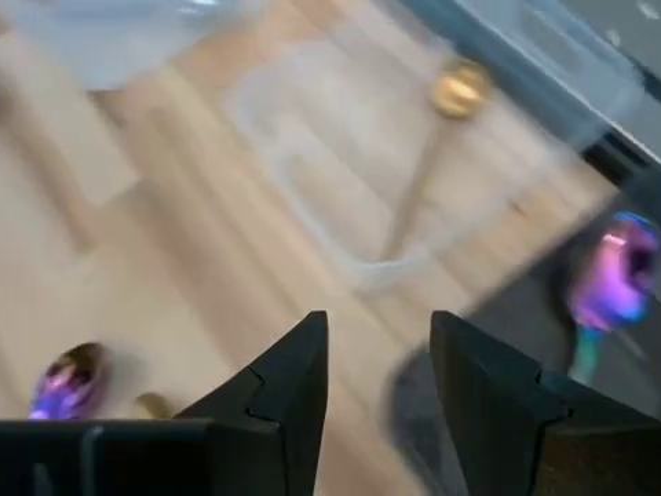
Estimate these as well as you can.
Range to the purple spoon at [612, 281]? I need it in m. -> Close to 0.236 m.
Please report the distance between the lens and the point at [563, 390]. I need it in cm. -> It's about 6.6 cm away.
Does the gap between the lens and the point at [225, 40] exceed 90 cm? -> Nope
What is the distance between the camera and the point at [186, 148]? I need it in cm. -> Maybe 33.3 cm.
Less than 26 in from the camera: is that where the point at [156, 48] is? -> Yep
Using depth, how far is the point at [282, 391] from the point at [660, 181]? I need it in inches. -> Approximately 12.3 in.
